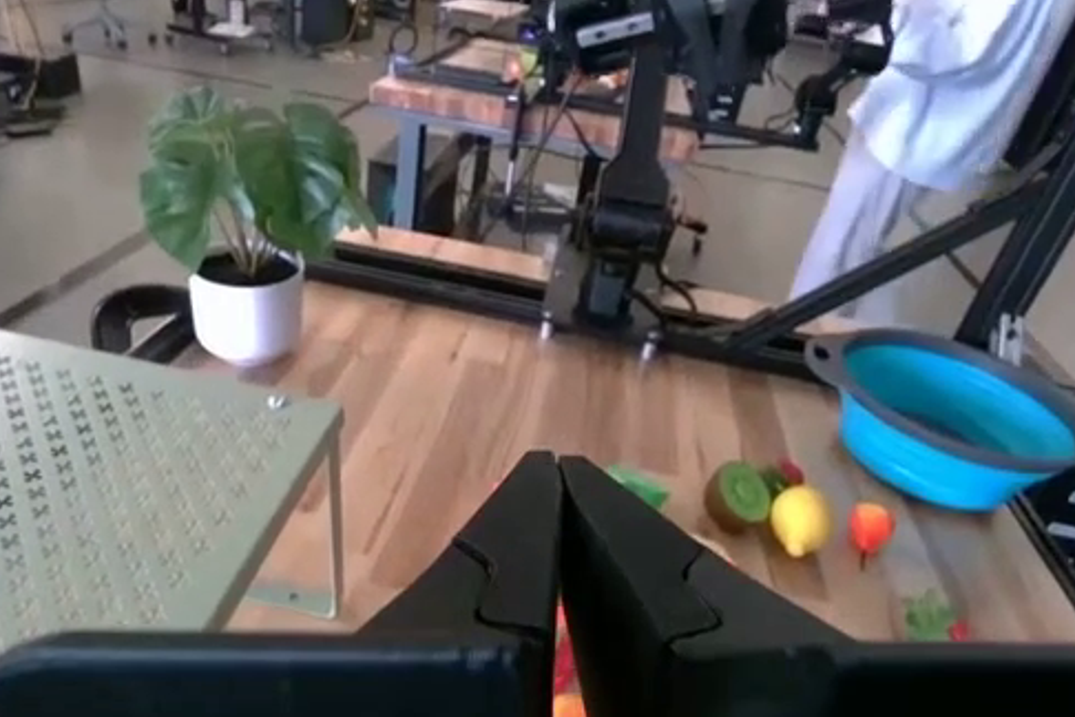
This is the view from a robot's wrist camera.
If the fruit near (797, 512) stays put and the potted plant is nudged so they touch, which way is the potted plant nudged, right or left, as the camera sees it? right
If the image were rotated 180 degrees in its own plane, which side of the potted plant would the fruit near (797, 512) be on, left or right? left
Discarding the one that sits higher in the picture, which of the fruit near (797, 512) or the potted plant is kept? the fruit
